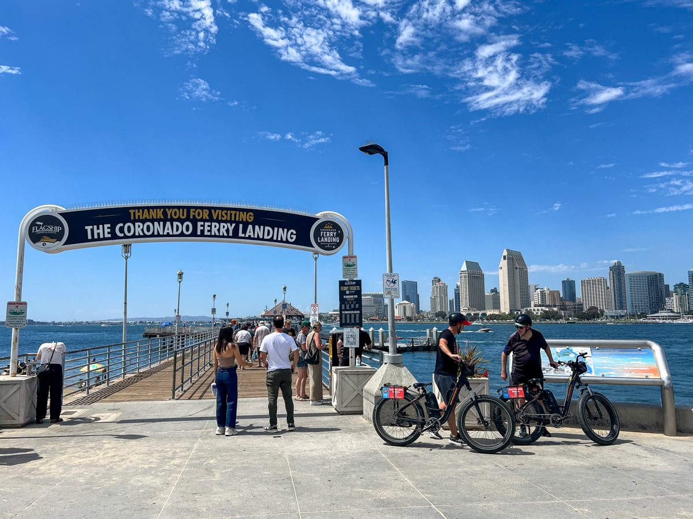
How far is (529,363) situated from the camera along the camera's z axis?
6.93 metres

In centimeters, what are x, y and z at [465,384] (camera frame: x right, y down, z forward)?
(155, 163, 659)

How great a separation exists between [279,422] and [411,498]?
157 inches

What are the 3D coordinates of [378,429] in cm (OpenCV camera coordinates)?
(42, 226, 671)

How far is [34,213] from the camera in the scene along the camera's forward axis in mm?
9352

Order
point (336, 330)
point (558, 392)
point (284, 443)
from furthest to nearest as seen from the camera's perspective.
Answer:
1. point (558, 392)
2. point (336, 330)
3. point (284, 443)

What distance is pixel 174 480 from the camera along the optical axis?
17.0 feet

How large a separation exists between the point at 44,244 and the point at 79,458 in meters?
4.81

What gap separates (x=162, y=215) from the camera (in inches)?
388

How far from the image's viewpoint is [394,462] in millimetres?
5855

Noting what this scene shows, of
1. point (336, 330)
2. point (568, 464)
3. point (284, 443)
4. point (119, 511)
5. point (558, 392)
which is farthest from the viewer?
point (558, 392)

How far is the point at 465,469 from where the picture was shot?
555 centimetres

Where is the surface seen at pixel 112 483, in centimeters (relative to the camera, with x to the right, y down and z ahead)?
(-237, 227, 512)

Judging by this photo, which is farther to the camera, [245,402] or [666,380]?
[245,402]

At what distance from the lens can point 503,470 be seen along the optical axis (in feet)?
18.0

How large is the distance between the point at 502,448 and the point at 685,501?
2.01 meters

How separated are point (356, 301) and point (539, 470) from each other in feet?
16.4

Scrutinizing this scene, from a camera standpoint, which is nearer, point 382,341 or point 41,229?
point 41,229

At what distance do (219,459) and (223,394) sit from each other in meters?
1.55

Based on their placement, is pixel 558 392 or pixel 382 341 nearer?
pixel 558 392

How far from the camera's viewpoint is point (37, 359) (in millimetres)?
8914

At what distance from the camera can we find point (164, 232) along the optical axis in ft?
32.3

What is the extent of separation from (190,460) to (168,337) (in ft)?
62.5
